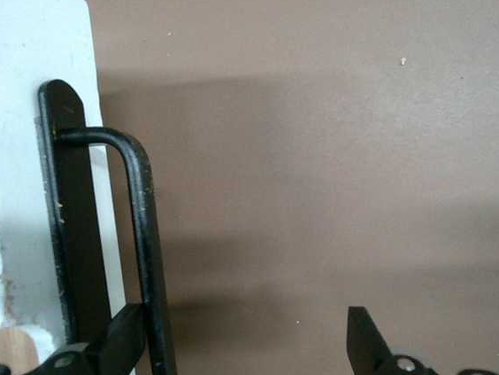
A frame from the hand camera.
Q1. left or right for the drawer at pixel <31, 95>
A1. Hmm, left.

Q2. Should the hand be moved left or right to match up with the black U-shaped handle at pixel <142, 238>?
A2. Left, I think.

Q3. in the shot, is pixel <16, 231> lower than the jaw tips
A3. No.

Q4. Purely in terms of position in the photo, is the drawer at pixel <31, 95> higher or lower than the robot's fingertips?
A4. The drawer at pixel <31, 95> is higher in the photo.

